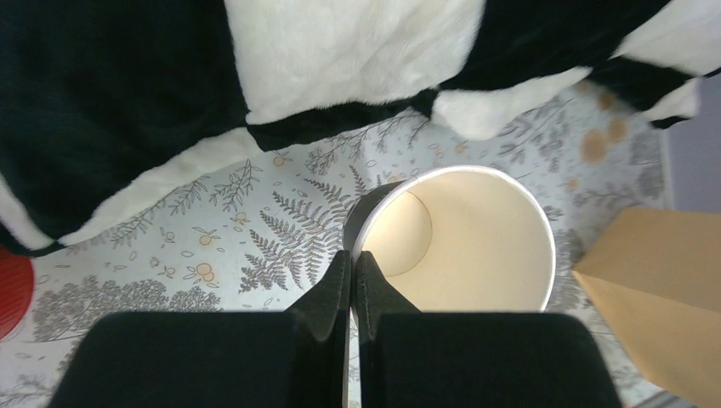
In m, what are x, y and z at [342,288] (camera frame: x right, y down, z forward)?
(-0.006, 0.022, 0.101)

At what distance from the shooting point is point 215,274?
0.303 metres

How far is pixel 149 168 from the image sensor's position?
23.5cm

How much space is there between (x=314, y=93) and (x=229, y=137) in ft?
0.239

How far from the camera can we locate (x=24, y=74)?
15.4 cm

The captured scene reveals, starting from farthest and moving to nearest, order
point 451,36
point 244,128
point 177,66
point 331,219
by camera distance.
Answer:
1. point 331,219
2. point 244,128
3. point 451,36
4. point 177,66

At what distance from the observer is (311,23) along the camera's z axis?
17.1cm

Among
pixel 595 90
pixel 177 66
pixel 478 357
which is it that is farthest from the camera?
pixel 595 90

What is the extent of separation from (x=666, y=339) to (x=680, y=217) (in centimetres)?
12.7

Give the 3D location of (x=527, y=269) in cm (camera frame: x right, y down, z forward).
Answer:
(7.4, 2.8, 16.4)

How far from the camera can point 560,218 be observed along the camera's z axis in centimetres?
41.4

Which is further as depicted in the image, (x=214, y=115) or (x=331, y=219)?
(x=331, y=219)

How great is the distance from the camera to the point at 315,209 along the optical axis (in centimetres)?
32.5

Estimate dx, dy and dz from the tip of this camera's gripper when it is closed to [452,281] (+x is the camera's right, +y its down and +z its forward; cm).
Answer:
(5.1, 2.1, 4.8)

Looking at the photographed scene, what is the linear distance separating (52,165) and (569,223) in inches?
18.22

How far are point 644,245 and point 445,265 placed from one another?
1.005 ft

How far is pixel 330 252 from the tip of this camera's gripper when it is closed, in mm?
186

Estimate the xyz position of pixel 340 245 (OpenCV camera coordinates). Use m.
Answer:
(-0.020, 0.034, 0.335)

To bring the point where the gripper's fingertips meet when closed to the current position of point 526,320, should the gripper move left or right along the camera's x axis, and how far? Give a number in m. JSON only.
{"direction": "right", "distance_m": 0.018}

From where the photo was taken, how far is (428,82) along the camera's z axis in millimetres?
241

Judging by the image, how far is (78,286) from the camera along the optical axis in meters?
0.273

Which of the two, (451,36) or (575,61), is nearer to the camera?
(451,36)

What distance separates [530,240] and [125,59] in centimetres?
19.7

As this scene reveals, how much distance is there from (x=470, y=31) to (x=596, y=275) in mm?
321

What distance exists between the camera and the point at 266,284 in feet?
1.039

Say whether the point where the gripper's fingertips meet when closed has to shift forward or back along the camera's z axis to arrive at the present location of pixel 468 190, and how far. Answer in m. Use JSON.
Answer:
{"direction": "forward", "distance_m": 0.023}
